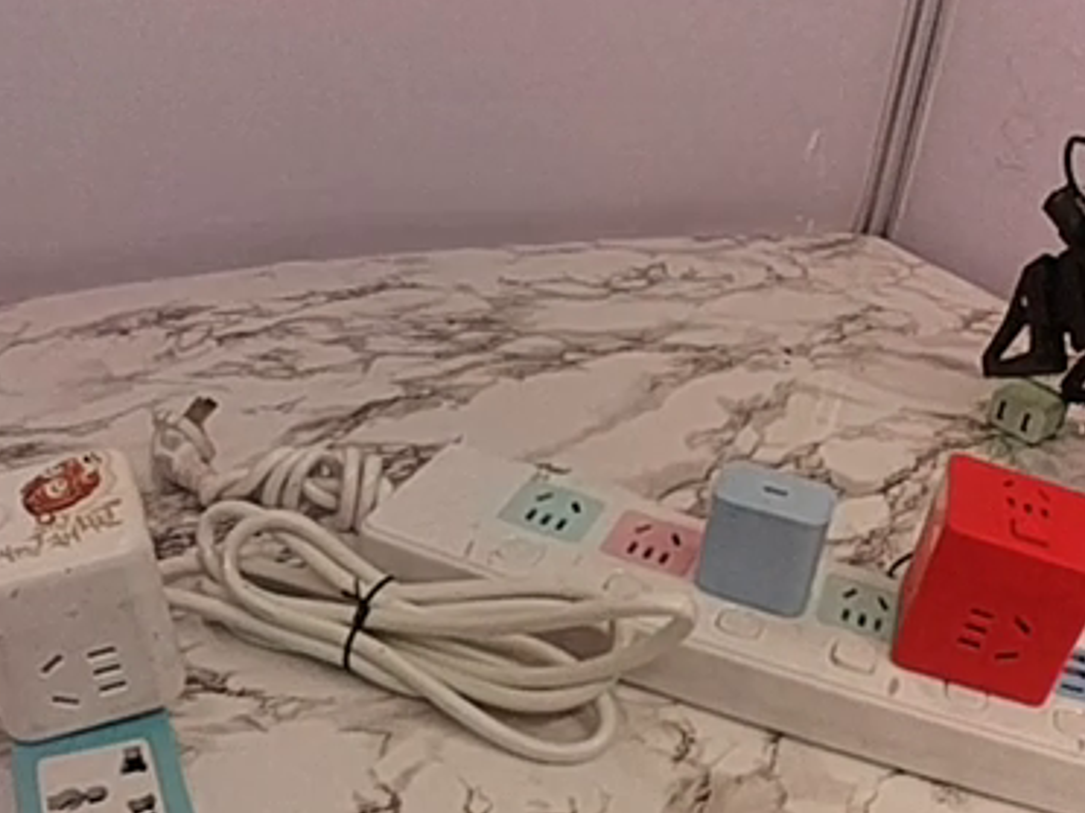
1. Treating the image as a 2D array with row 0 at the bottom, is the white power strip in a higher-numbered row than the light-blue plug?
no
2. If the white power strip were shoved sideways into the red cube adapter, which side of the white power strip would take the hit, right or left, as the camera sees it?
right
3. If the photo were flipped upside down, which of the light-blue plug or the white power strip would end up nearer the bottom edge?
the light-blue plug
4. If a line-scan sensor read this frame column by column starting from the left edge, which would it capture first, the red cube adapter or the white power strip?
the white power strip
